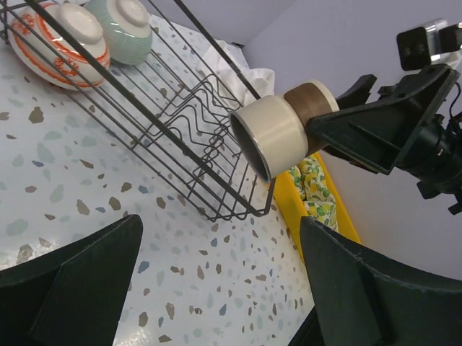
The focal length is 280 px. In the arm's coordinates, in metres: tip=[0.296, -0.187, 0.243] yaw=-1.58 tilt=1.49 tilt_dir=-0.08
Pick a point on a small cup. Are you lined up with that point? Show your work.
Small cup: at (123, 18)
Going straight down, the gripper lands at: (66, 295)
Gap right in the picture ≈ -0.066 m (measured in the arm's xy plane; from this camera angle, the point appears right of the landing spot)
Gap up in the picture ≈ 0.353 m
Picture right, in the arm's axes = (cos(yaw), sin(yaw)) = (cos(-1.58), sin(-1.58)) = (-0.009, -1.000)
Picture up, in the arm's axes = (-sin(yaw), cos(yaw)) = (1.000, -0.009)
Move = gap right · picture right + gap up · picture up = -0.066 · (-0.009, -1.000) + 0.353 · (1.000, -0.009) = (0.354, 0.063) m
Goal = tip + move = (0.296, -0.187) + (0.354, 0.063) = (0.650, -0.124) m
Length of the move = √(0.354² + 0.063²) = 0.360 m
Lined up (within 0.02 m)? 0.360 ≥ 0.02, so no
